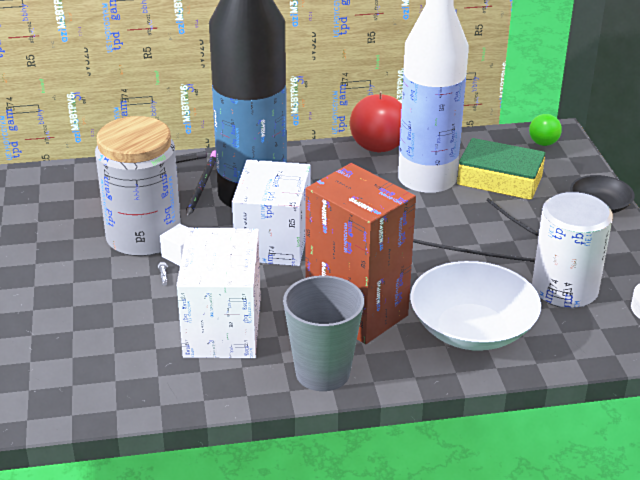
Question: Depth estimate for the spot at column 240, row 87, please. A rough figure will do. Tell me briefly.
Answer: Depth: 1.3m.

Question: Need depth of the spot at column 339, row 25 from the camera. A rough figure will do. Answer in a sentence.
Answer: That's 1.9m.

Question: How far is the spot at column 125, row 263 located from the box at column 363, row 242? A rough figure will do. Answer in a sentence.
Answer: My estimate is 0.3m.

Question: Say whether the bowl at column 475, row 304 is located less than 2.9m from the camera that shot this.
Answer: yes

